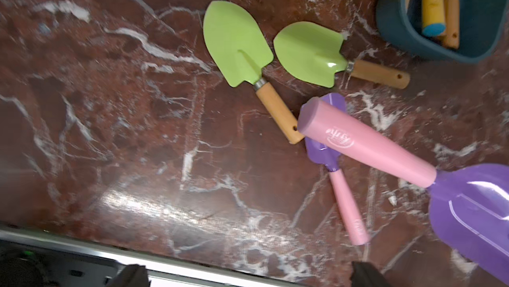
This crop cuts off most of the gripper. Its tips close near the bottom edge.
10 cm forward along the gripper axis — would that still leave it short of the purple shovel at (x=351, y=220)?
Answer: Yes
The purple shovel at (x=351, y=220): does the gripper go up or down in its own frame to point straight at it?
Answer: Down.
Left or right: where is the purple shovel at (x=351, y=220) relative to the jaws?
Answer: Right.
